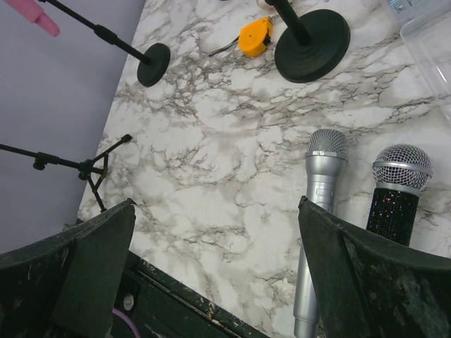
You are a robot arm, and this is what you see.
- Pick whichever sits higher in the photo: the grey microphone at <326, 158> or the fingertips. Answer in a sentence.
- The grey microphone at <326, 158> is higher in the photo.
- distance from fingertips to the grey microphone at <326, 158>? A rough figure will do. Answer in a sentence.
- That's about 20 centimeters.
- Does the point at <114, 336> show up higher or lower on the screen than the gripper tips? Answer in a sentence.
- The point at <114, 336> is lower in the photo.
